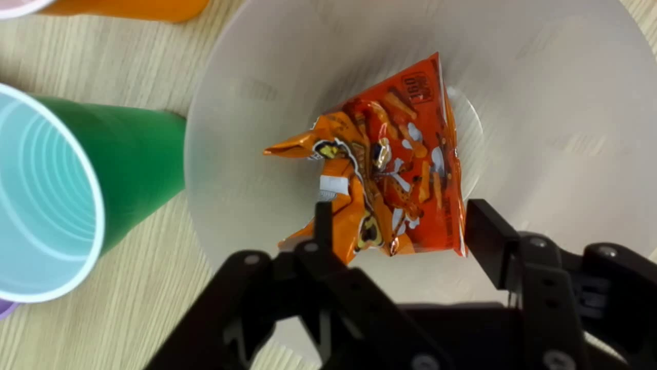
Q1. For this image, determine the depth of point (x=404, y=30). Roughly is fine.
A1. approximately 213 millimetres

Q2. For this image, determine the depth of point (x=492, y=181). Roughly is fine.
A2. approximately 235 millimetres

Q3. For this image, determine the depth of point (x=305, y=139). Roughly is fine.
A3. approximately 181 millimetres

